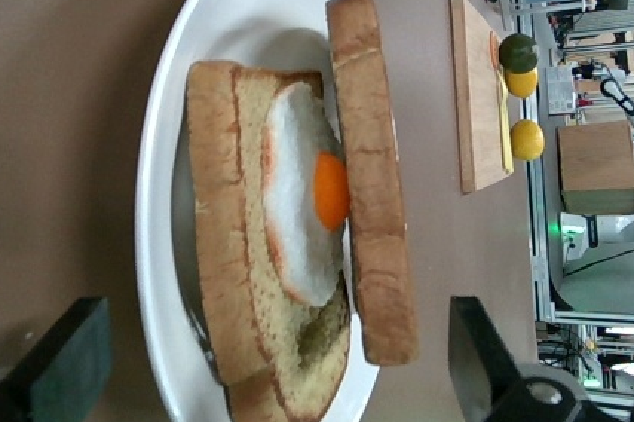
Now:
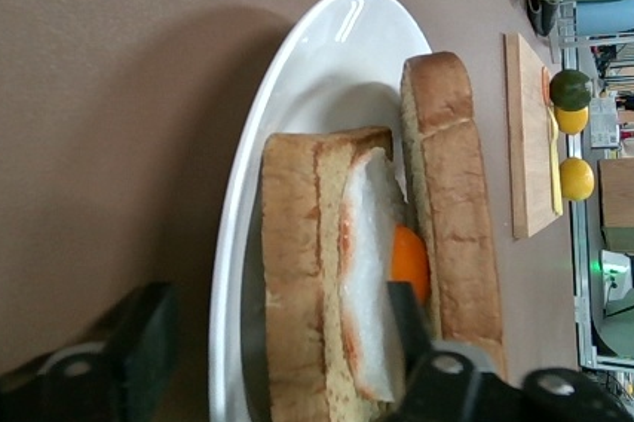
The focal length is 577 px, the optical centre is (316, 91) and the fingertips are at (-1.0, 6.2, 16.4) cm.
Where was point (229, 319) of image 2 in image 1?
[155, 213]
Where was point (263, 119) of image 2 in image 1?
[182, 45]
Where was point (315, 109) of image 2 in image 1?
[246, 49]
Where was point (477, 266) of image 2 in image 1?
[382, 174]
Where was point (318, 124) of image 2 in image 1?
[249, 63]
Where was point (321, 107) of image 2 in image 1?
[252, 49]
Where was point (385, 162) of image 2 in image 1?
[311, 98]
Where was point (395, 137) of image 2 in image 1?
[326, 80]
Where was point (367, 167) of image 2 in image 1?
[290, 97]
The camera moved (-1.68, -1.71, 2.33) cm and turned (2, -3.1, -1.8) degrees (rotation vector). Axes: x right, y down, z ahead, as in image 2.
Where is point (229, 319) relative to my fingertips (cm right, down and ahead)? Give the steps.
In image 1: (155, 213)
Lens distortion: small
Without the rotation = (155, 213) rotated by (-2, 3.1, 1.8) degrees = (183, 228)
Shift in y = 228 - 319 = -91 px
Pixels from centre = 228 - 91 = 137 px
Depth = (focal length * move down - pixels from centre * move ahead) / shift = (577 * (-1.71) - 137 * 2.33) / (-91) = (-986.67 - 319.21) / (-91) = -1305.88 / (-91) = 14.4 cm
Right of the camera = (x - centre x) * depth / focal length = (229 - 316) * 14.4 / 577 = -2.2 cm
Down from the camera = (y - centre y) * depth / focal length = (319 - 91) * 14.4 / 577 = 5.7 cm
Offset = (right, down, depth) - fingertips = (-2.2, 5.7, 14.4) - (-1.0, 6.2, 16.4) = (-1.2, -0.5, -2.0) cm
Between the fingers? yes
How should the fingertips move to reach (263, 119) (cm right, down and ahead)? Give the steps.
In image 1: (182, 45)
Lens distortion: small
Without the rotation = (182, 45) rotated by (-2, 3.1, 1.8) degrees = (216, 62)
Shift in y = 62 - 119 = -57 px
Pixels from centre = 62 - 91 = -29 px
Depth = (focal length * move down - pixels from centre * move ahead) / shift = (577 * (-1.71) - (-29) * 2.33) / (-57) = (-986.67 - (-67.57)) / (-57) = -919.1 / (-57) = 16.1 cm
Right of the camera = (x - centre x) * depth / focal length = (263 - 316) * 16.1 / 577 = -1.5 cm
Down from the camera = (y - centre y) * depth / focal length = (119 - 91) * 16.1 / 577 = 0.8 cm
Offset = (right, down, depth) - fingertips = (-1.5, 0.8, 16.1) - (-1.0, 6.2, 16.4) = (-0.5, -5.4, -0.3) cm
Between the fingers? no
